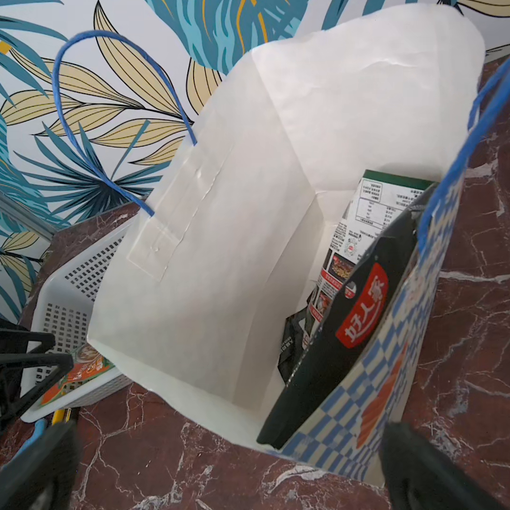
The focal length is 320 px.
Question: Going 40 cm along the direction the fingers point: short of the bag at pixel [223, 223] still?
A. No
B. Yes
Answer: A

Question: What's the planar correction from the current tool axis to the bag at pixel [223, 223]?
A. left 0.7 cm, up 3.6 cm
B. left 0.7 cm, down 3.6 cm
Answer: B

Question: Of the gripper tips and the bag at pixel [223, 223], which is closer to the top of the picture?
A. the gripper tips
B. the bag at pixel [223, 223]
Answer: B

